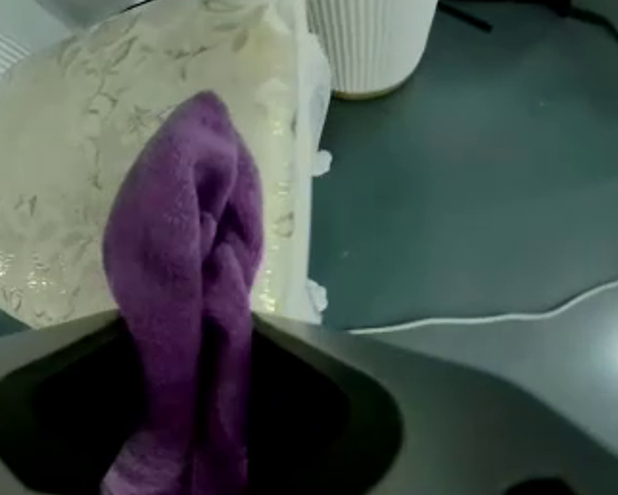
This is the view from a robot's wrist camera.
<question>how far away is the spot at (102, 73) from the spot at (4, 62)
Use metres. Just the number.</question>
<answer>0.344</answer>
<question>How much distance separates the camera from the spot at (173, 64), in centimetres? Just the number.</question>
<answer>11.9</answer>
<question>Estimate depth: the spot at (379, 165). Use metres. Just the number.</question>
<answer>0.518</answer>
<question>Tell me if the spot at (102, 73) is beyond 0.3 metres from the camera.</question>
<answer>no</answer>
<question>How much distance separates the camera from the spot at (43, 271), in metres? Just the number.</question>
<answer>0.121</answer>
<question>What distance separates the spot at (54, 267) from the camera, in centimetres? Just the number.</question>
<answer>12.0</answer>
